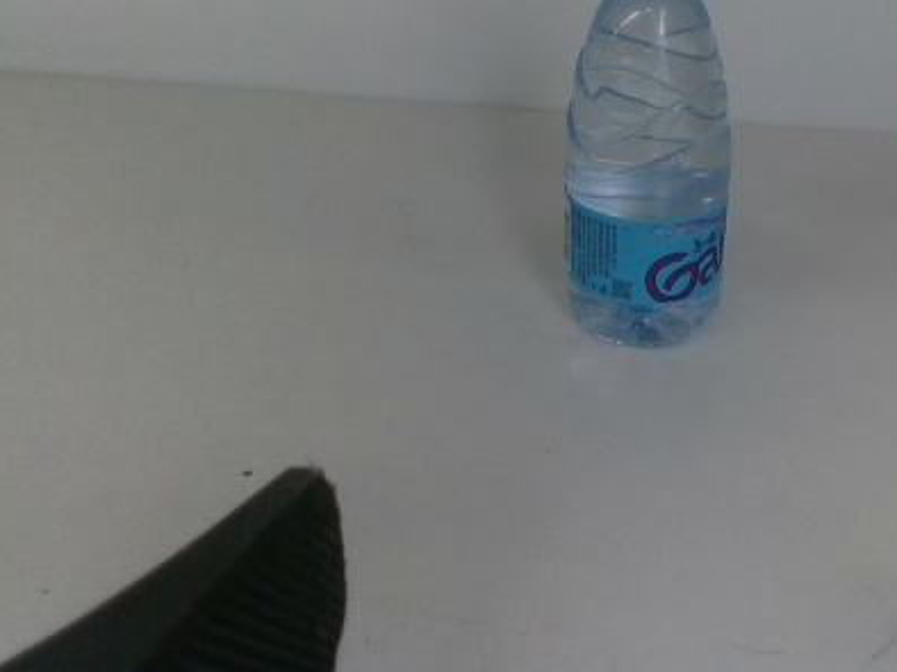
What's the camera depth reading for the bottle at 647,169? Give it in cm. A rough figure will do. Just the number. 38
